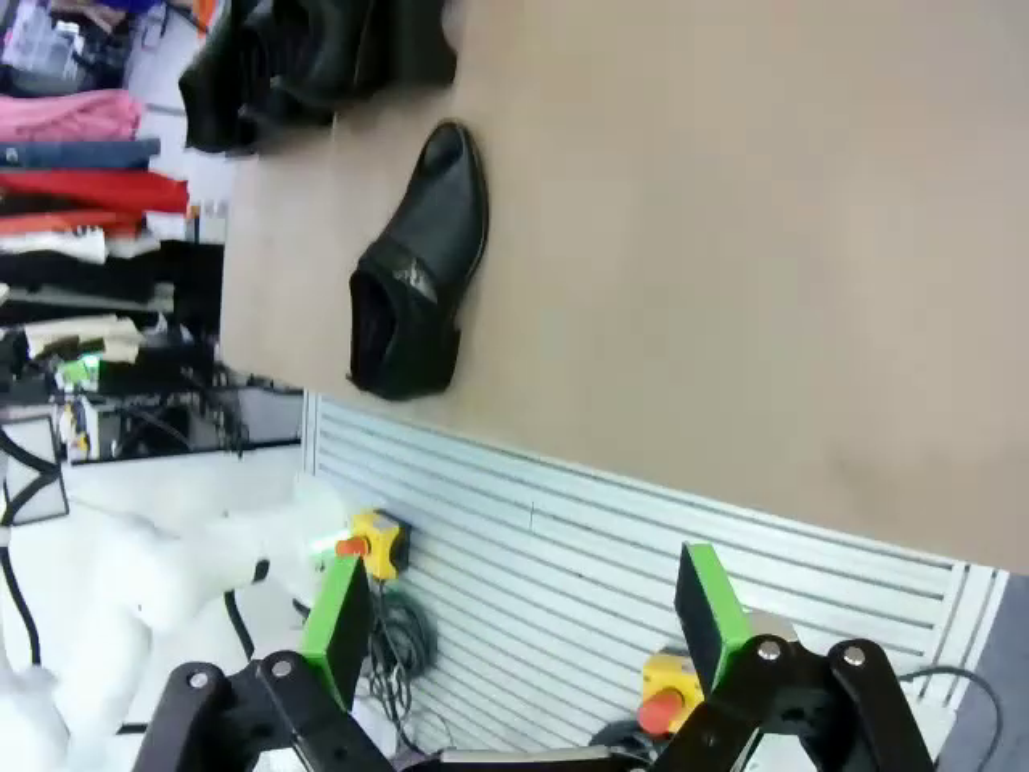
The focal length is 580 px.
[INFO] the shoe near (x=412, y=277) z distance from camera: 0.50 meters
[INFO] the shoe near (x=412, y=277) grip opening: 0.10 meters
